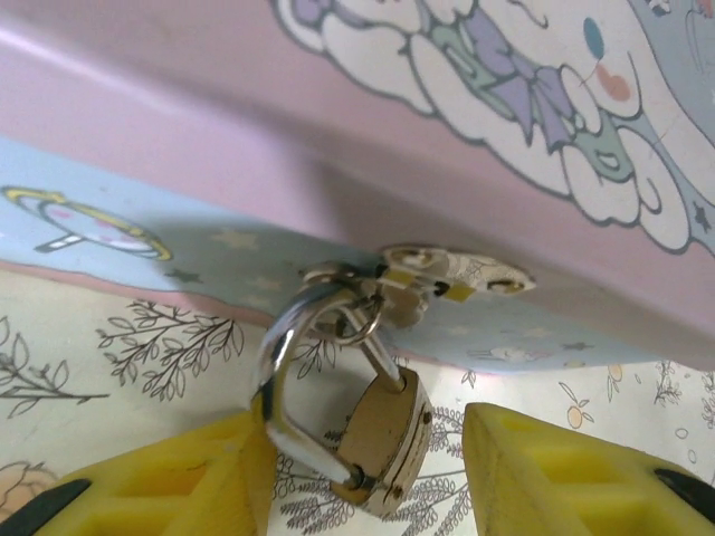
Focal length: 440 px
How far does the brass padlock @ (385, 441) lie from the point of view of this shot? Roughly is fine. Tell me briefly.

The distance from the camera to the brass padlock @ (385, 441) is 9 centimeters.

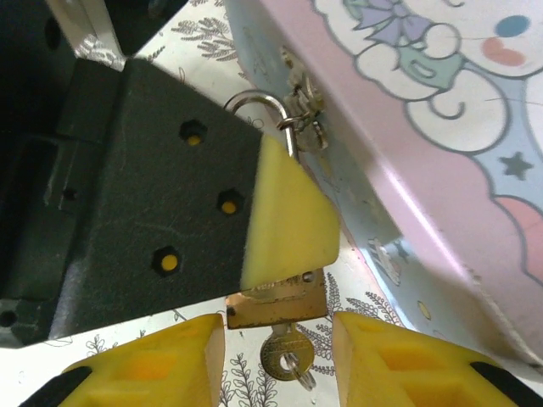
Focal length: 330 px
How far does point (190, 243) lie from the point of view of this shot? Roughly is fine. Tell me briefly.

The distance from the camera to point (190, 243) is 6 centimeters.

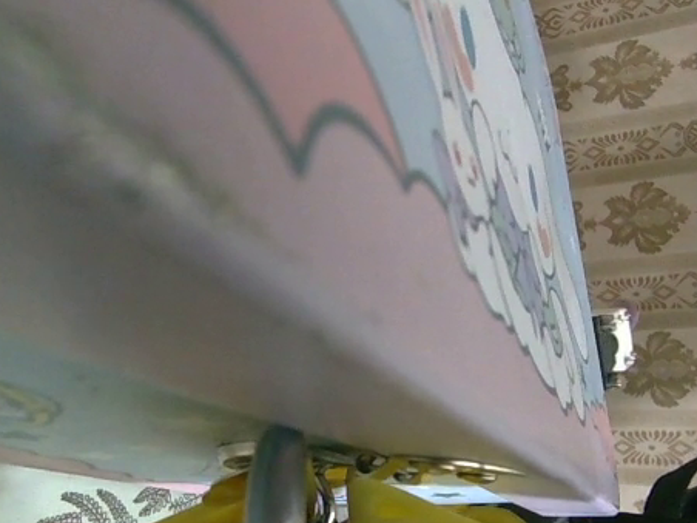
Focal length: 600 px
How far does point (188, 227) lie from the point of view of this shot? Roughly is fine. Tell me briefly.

The distance from the camera to point (188, 227) is 4 centimeters.

